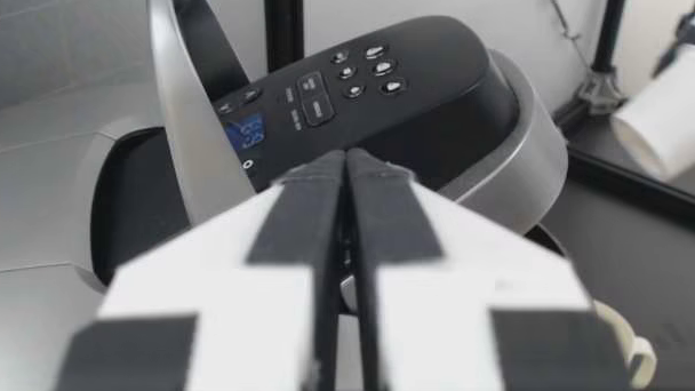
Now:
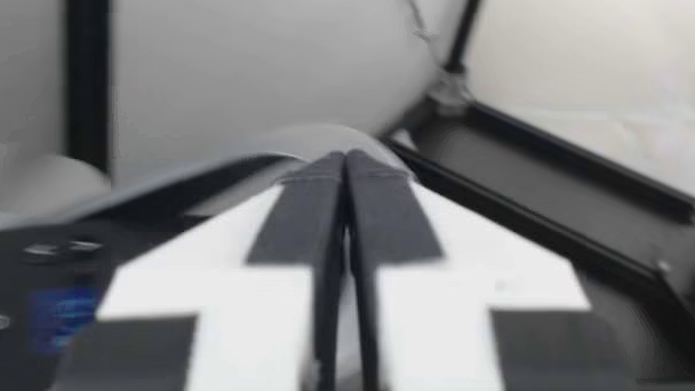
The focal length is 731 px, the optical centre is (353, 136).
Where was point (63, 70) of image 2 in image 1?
[264, 52]
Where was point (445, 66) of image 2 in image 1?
[593, 66]
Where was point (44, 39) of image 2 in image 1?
[250, 27]
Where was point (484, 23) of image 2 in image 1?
[628, 24]
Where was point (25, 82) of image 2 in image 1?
[237, 62]
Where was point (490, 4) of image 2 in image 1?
[634, 4]
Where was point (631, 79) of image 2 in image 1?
out of view
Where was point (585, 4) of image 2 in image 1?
out of view
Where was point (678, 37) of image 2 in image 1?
out of view
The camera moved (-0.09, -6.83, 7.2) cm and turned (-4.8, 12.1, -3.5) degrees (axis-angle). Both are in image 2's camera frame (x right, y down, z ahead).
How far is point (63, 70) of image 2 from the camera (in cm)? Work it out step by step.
In image 1: (264, 52)
Lens distortion: small
Without the rotation = (264, 52) rotated by (4.8, -12.1, 3.5) degrees = (106, -27)
Shift in y = -27 - 70 = -97 px
Pixels from centre = -27 - 136 = -163 px
Depth = (focal length * move down - pixels from centre * move ahead) / shift = (731 * (-6.83) - (-163) * 7.2) / (-97) = (-4992.73 - (-1173.6)) / (-97) = -3819.13 / (-97) = 39.4 cm
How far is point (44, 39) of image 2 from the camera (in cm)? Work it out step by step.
In image 1: (250, 27)
Lens distortion: small
Without the rotation = (250, 27) rotated by (4.8, -12.1, 3.5) degrees = (91, -56)
Shift in y = -56 - 39 = -95 px
Pixels from centre = -56 - 136 = -192 px
Depth = (focal length * move down - pixels from centre * move ahead) / shift = (731 * (-6.83) - (-192) * 7.2) / (-95) = (-4992.73 - (-1382.4)) / (-95) = -3610.33 / (-95) = 38.0 cm
